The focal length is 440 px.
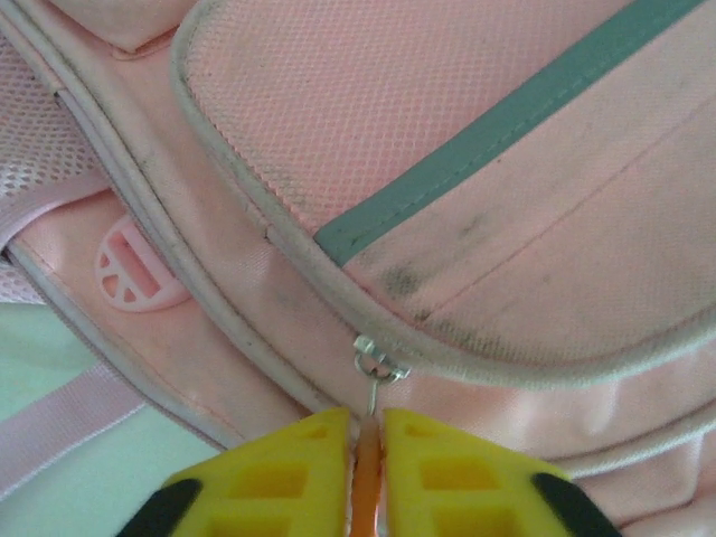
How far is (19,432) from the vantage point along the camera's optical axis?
0.157 metres

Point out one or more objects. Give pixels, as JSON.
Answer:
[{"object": "metal slider", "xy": [379, 363]}]

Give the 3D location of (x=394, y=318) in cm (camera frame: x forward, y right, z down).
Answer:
(9.3, 0.7, 1.1)

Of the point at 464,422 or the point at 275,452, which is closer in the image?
the point at 275,452

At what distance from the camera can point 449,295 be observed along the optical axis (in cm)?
9.3

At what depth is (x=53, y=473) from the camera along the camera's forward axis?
15.7 cm

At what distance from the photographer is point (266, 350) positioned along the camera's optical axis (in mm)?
112

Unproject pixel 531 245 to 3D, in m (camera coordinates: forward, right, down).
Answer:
(0.095, 0.037, -0.004)

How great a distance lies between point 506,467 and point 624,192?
6.8 cm

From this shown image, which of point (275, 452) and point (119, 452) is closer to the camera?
point (275, 452)

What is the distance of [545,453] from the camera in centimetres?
11.6

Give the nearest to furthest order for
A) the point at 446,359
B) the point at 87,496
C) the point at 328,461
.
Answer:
the point at 328,461
the point at 446,359
the point at 87,496

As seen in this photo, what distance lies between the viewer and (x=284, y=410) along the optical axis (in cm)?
11.8

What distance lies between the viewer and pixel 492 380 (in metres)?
0.091

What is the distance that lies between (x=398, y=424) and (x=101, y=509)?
138 millimetres

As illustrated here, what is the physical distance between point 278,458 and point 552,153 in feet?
0.278

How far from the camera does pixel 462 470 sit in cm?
7.1

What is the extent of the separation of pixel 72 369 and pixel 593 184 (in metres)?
0.184
